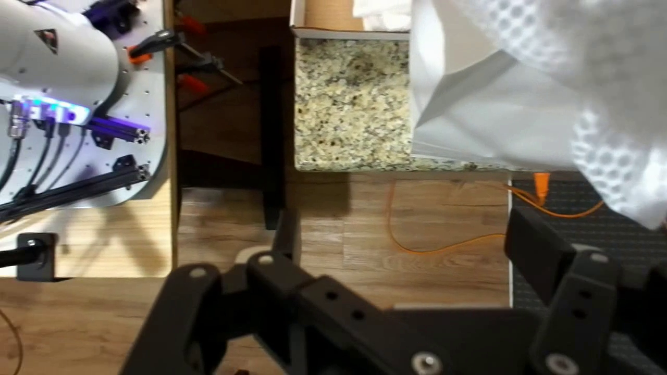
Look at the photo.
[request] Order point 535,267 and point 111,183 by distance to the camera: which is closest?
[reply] point 535,267
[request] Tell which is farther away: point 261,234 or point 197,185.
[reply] point 261,234
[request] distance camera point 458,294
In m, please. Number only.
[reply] 1.256
